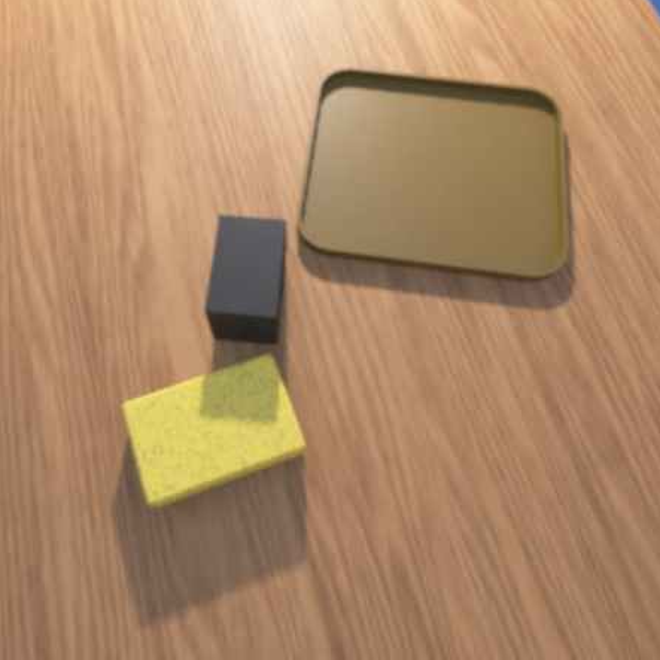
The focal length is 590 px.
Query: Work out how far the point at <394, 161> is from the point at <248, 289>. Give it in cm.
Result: 19.5 cm
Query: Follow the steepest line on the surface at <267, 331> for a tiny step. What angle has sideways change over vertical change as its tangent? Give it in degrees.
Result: 0°
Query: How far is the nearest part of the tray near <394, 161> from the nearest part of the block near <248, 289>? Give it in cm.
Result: 1.9 cm
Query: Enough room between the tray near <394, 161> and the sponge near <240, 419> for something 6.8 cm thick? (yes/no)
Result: yes
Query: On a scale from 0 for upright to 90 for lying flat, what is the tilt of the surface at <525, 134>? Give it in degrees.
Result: 90°
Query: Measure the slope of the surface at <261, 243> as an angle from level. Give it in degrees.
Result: 0°
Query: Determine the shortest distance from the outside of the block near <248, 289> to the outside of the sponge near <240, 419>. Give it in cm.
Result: 1.6 cm
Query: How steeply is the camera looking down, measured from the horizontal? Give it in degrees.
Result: 69°
